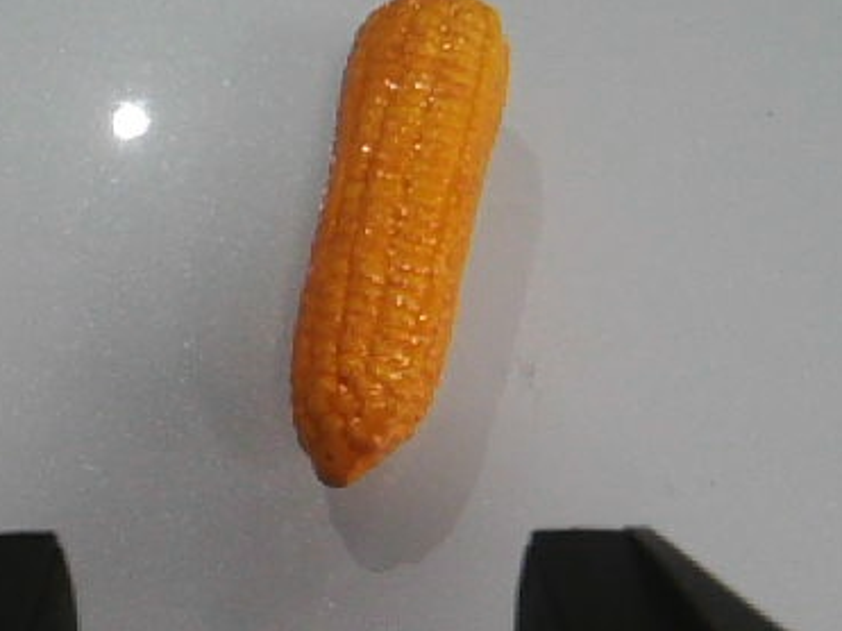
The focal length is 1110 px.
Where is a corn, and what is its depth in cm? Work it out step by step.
Position in the image: (423, 94)
Opposite edges: (318, 223), (465, 252)
Size in pixels = sqrt((465 - 318)**2 + (252 - 223)**2) = 150 px
True size ~ 3.8 cm
Depth = focal length * true size / size in pixels = 1110 * 3.8 / 150 = 28.1 cm
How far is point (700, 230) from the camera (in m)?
0.312
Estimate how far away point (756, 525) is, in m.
0.283
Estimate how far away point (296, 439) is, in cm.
30.2
